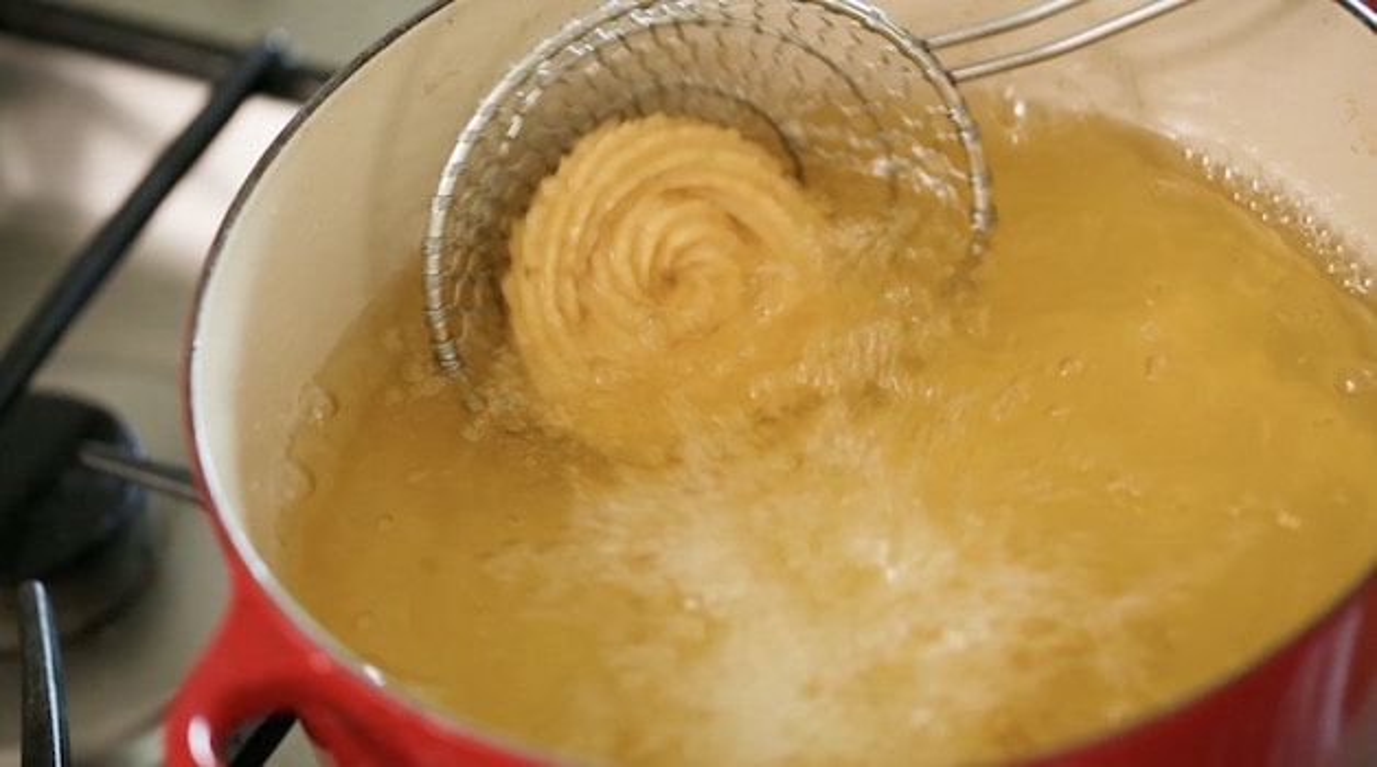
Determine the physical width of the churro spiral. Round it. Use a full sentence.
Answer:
Width-wise, the churro spiral comes in at 3 inches.
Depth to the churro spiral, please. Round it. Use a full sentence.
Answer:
The camera sees the churro spiral at a depth of 21 inches.
